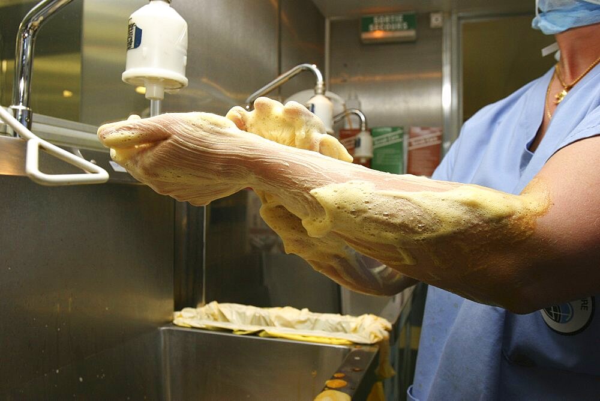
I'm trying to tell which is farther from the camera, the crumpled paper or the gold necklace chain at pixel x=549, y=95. That's the crumpled paper.
